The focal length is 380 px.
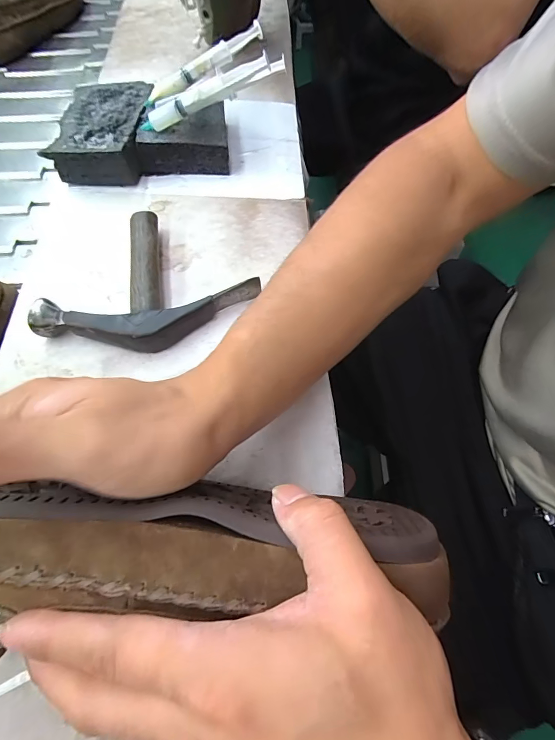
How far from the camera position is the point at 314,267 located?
0.23m

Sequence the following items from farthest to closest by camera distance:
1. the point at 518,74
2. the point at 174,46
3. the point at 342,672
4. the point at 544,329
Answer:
1. the point at 174,46
2. the point at 544,329
3. the point at 518,74
4. the point at 342,672

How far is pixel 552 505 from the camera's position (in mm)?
282

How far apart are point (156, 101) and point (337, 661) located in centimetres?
46.3

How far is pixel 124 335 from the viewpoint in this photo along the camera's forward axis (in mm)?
273

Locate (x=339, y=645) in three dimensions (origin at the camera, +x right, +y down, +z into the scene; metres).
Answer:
(0.020, 0.090, 0.122)

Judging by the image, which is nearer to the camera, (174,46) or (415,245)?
(415,245)

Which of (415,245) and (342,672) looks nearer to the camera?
(342,672)

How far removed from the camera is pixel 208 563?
0.516 ft

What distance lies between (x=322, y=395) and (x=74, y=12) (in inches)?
34.78

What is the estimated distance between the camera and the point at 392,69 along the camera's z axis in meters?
0.63

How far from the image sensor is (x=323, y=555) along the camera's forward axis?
5.55 inches

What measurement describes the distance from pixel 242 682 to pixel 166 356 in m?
0.21

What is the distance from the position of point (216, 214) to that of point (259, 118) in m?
0.17

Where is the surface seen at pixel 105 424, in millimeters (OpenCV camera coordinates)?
(-68, 21, 148)

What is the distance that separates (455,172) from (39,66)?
0.73m

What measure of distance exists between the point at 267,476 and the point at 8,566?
14.2cm

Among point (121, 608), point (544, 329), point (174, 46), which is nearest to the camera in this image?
point (121, 608)

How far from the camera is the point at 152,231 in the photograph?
319 millimetres

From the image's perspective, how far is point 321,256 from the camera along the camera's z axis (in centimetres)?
23.0

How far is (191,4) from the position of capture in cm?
46.7

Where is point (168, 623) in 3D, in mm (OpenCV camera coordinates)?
(-40, 93, 139)

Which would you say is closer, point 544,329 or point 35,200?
point 544,329
